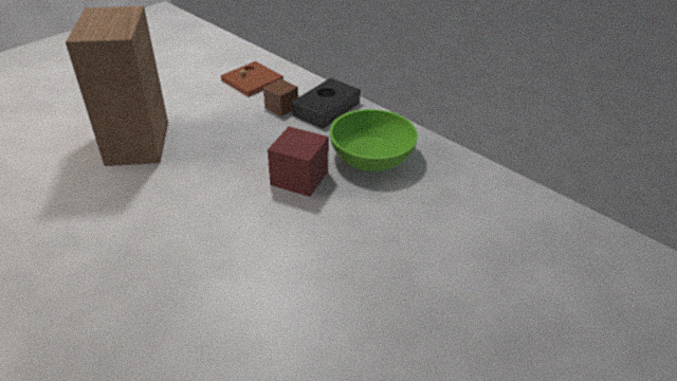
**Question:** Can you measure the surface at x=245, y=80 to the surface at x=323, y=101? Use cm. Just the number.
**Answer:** 13

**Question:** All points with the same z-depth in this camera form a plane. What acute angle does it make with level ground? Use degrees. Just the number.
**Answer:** 50

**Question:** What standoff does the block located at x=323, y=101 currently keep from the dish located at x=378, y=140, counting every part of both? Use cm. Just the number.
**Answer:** 3

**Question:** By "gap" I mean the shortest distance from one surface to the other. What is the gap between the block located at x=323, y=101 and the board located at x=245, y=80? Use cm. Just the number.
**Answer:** 7

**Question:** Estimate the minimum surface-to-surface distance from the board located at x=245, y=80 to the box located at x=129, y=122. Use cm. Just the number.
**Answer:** 11

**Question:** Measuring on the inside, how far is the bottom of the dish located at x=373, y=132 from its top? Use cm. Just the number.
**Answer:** 3

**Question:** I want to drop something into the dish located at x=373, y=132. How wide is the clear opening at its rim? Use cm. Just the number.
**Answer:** 10

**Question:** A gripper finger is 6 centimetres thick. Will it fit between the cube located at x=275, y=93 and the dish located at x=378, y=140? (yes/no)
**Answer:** Yes

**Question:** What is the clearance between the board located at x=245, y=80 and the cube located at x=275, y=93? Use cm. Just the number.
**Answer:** 4

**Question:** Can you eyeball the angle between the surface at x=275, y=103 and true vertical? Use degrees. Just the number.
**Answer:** 0

